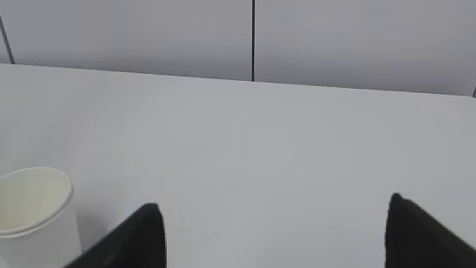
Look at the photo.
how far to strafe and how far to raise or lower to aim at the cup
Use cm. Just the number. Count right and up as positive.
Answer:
[-18, -13]
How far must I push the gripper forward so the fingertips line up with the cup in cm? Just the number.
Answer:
18
